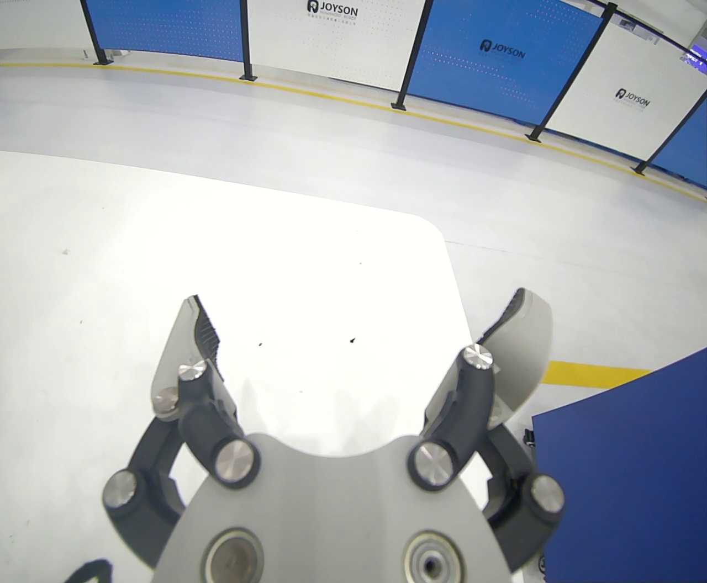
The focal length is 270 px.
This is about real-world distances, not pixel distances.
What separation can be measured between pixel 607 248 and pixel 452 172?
115.4cm

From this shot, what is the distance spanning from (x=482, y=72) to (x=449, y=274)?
9.359ft

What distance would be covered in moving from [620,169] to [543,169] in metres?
1.417

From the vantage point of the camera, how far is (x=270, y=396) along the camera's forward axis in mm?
231

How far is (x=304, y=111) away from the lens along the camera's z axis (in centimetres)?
210.9

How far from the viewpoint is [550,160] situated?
7.730 feet

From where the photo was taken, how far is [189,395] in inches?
3.09

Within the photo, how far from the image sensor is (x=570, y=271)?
1414mm

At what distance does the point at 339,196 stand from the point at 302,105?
1.229m

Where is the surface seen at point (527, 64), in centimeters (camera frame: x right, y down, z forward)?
(166.8, -189.7, 213.9)

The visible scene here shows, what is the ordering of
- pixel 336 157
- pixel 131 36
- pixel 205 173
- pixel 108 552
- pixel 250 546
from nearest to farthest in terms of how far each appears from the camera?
pixel 250 546 < pixel 108 552 < pixel 205 173 < pixel 336 157 < pixel 131 36

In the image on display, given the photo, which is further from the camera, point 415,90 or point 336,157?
point 415,90

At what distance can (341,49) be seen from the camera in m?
2.175

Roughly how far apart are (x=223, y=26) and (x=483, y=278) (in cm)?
280.2

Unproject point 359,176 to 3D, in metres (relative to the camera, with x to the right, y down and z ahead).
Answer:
(0.125, -0.643, 1.644)

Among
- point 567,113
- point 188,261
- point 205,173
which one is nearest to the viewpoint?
point 188,261

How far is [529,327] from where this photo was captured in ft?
0.271

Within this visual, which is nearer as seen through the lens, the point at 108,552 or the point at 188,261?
the point at 108,552

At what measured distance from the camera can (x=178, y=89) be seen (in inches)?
82.56

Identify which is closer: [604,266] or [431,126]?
[604,266]

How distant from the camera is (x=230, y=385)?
0.764 feet

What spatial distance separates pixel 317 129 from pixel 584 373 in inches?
84.58

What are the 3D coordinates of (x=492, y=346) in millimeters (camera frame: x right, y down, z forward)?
(51, 22, 85)
